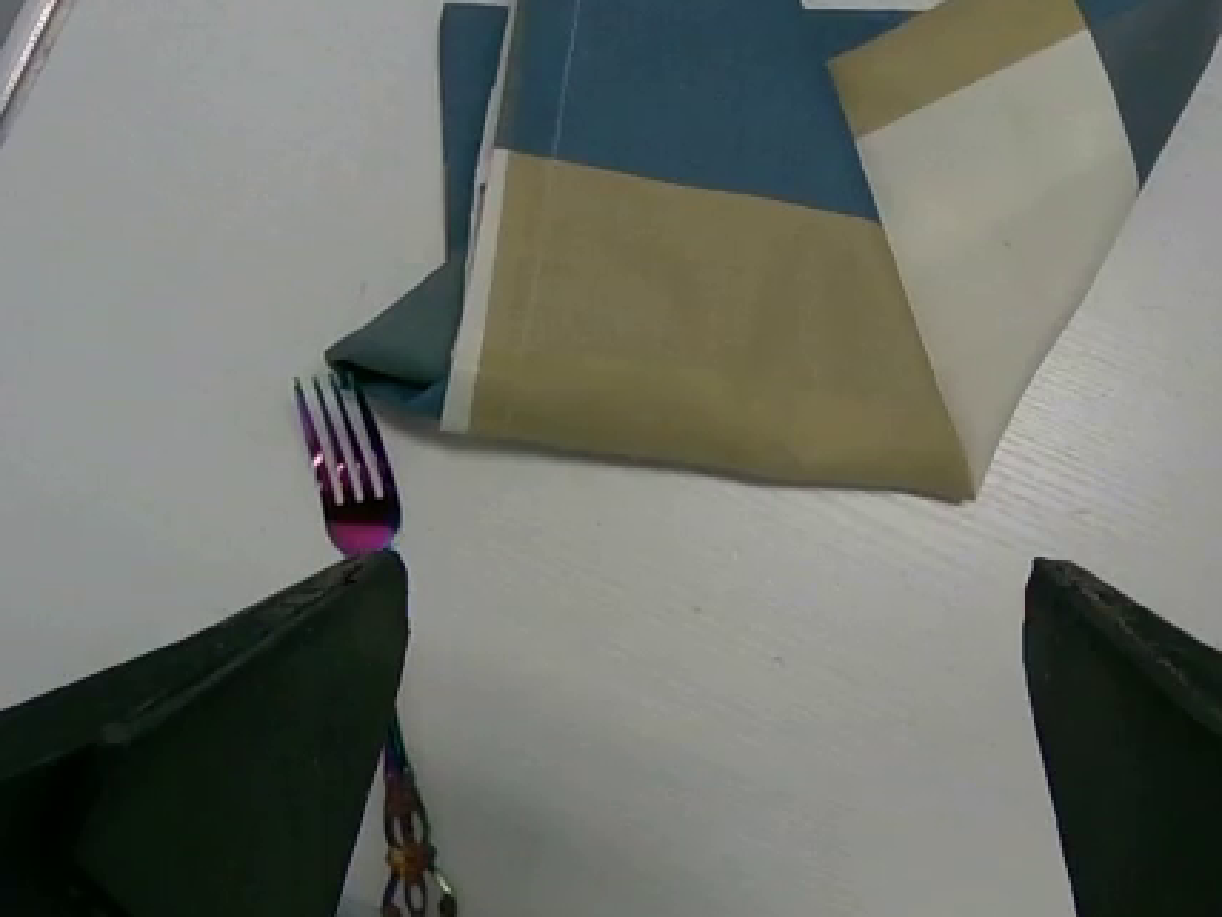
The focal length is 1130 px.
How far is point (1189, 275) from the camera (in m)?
0.427
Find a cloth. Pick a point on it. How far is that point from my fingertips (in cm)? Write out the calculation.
Where the fingertips would meet: pixel (709, 583), depth ≈ 14.9 cm
Cloth: pixel (775, 238), depth ≈ 38.0 cm
Forward = object depth - fingertip depth = 38.0 - 14.9 = 23.1 cm
Right of the fingertips ≈ 1.4 cm
Down from the fingertips ≈ -9.0 cm
Distance = √(forward² + right² + down²) = √(23.1² + 1.4² + (-9.0)²) = 24.8 cm
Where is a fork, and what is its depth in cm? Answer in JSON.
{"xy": [355, 481], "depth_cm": 39.3}
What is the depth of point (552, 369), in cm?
36.1
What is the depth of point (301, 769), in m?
0.117
